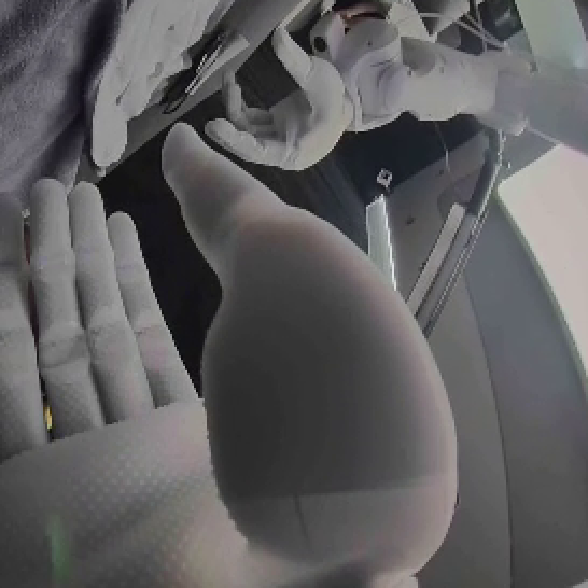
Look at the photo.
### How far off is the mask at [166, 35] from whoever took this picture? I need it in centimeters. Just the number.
18.3

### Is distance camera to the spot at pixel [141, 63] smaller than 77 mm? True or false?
false

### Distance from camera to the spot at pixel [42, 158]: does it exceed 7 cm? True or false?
true

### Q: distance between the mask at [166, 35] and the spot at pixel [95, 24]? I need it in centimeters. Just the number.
9.3

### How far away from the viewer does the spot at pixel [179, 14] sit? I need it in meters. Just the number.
0.172

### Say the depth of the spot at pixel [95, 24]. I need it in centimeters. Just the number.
10.5

